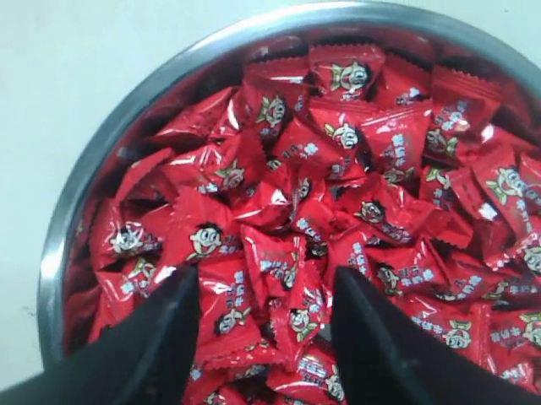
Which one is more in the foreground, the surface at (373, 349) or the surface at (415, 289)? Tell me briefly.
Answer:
It's the surface at (373, 349).
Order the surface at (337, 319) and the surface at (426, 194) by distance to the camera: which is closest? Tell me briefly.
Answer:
Closer: the surface at (337, 319)
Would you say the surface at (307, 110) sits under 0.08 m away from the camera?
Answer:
no
